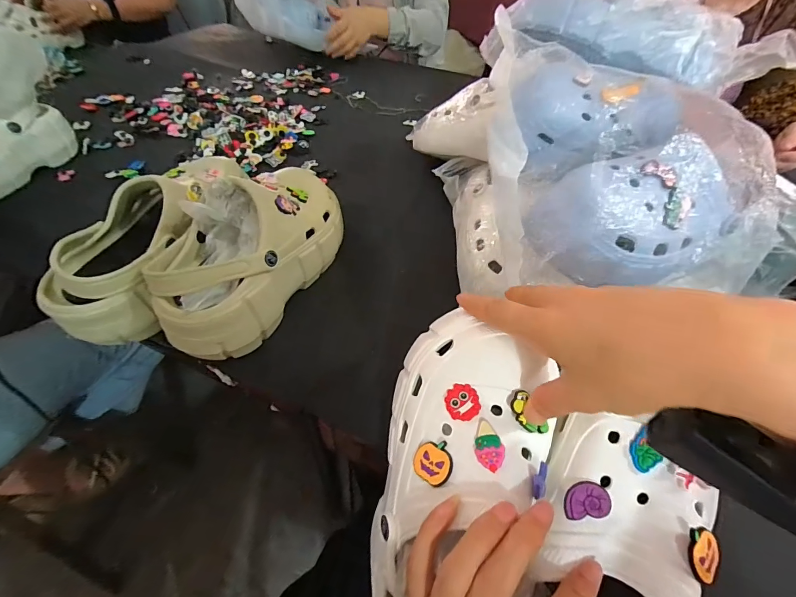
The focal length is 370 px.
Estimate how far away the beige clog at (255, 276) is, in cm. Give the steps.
Endpoints: (314, 173), (170, 344)
Actual span ~ 24.3 cm
Span in pixels = sqrt((314 - 170)**2 + (344 - 173)**2) = 224 px
Distance = focal length * actual span / span in pixels = 370 * 24.3 / 224 = 40.1 cm
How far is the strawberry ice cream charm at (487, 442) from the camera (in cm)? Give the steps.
Endpoints: (480, 418), (494, 472)
Actual span ~ 3.6 cm
Span in pixels = sqrt((494 - 480)**2 + (472 - 418)**2) = 56 px
Distance = focal length * actual span / span in pixels = 370 * 3.6 / 56 = 23.8 cm
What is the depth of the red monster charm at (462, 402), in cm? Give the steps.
Endpoints: (462, 384), (462, 421)
Actual span ~ 2.5 cm
Span in pixels = 421 - 384 = 37 px
Distance = focal length * actual span / span in pixels = 370 * 2.5 / 37 = 25.0 cm
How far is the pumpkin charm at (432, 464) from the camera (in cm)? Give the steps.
Endpoints: (433, 441), (433, 487)
Actual span ~ 3.0 cm
Span in pixels = 487 - 441 = 46 px
Distance = focal length * actual span / span in pixels = 370 * 3.0 / 46 = 24.1 cm
